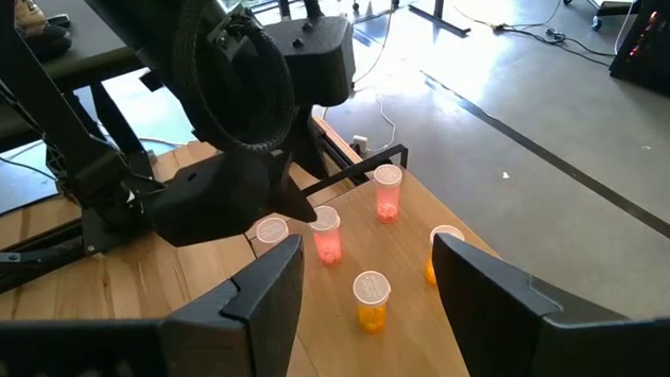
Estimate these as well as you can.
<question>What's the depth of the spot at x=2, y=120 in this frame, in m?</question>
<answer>About 0.724 meters</answer>
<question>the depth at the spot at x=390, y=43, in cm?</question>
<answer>About 269.6 centimeters</answer>
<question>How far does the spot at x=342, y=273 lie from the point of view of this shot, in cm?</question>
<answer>About 32.6 centimeters</answer>
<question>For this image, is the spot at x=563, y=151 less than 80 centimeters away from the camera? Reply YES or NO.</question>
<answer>NO</answer>
